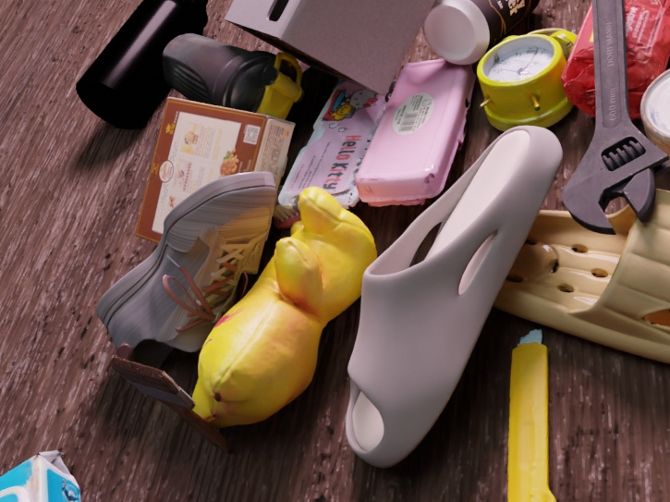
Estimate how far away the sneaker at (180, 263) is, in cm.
69.4
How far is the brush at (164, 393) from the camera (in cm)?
60.5
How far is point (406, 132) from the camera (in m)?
0.755
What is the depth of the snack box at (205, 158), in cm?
80.3
